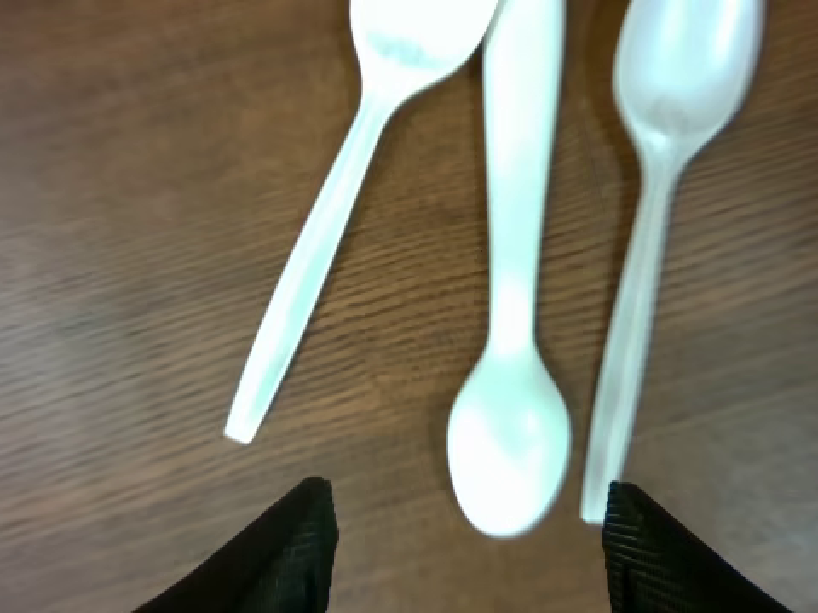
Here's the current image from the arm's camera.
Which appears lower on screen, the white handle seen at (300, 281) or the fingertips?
the fingertips
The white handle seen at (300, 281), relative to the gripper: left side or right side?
left
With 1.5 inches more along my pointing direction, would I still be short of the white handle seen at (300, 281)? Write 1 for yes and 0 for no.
1
